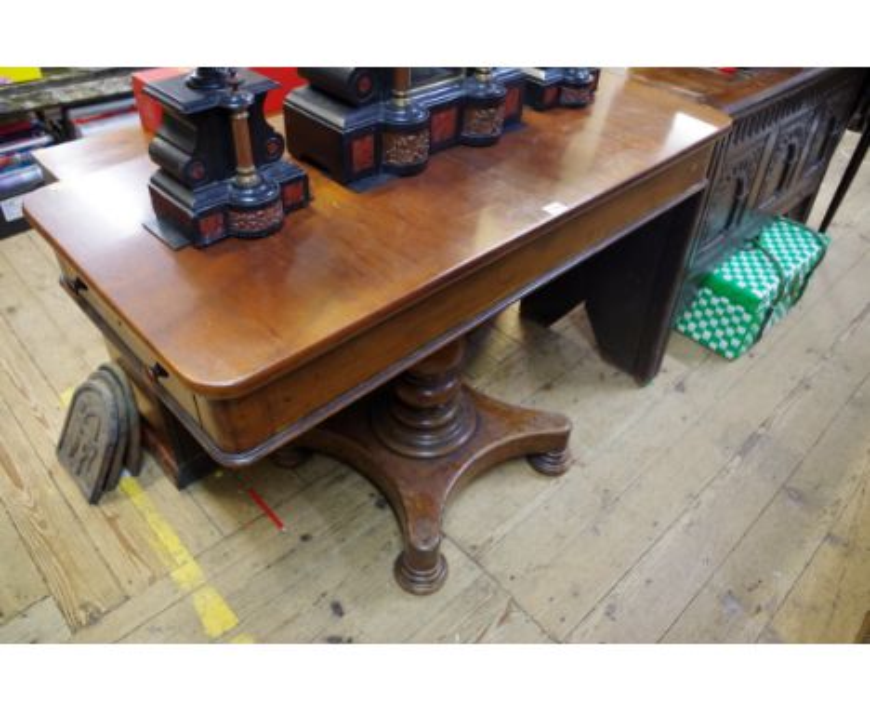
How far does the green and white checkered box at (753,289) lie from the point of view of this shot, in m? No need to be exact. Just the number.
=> 2.41
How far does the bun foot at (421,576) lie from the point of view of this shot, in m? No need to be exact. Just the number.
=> 1.85
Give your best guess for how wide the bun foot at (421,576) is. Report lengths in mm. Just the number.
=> 85
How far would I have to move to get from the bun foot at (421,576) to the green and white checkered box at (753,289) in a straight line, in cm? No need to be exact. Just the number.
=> 111
